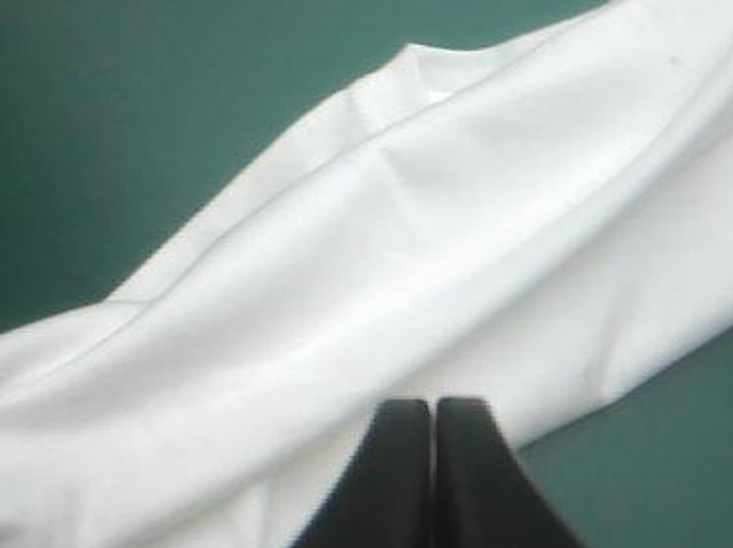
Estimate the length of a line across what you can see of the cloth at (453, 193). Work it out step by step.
True span: about 13.1 cm
Edges: (379, 68), (583, 412)
Span in the image = sqrt((583 - 379)^2 + (412 - 68)^2) = 400 px
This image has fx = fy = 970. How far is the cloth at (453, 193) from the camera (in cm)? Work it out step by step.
Depth = focal length * true span / span in the image = 970 * 13.1 / 400 = 31.8 cm
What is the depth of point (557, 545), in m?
0.083
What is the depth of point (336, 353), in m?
0.285
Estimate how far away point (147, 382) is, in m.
0.281
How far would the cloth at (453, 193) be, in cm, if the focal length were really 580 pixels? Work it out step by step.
Depth = focal length * true span / span in the image = 580 * 13.1 / 400 = 19.0 cm
